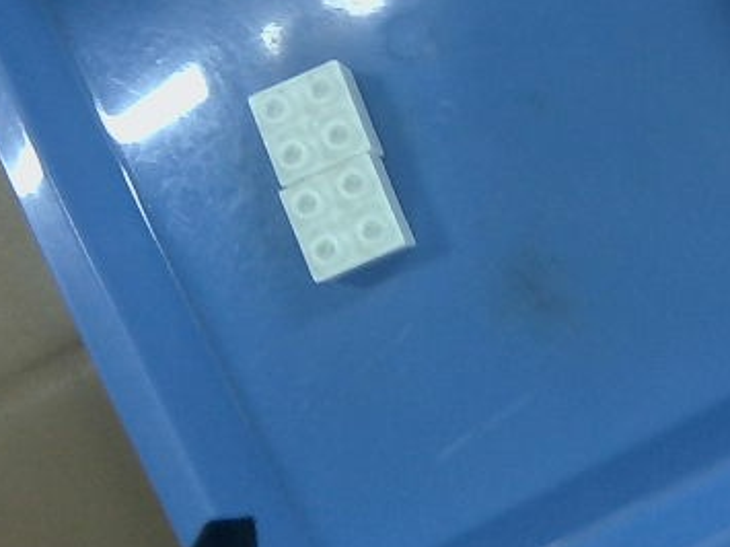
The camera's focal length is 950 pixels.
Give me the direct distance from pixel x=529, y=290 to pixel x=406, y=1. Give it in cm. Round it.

It comes to 11 cm.

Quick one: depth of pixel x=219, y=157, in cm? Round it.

Its depth is about 33 cm.

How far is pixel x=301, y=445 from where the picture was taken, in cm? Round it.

It's 33 cm away.

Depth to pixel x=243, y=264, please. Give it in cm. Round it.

33 cm from the camera.

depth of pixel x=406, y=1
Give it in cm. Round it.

32 cm, roughly.

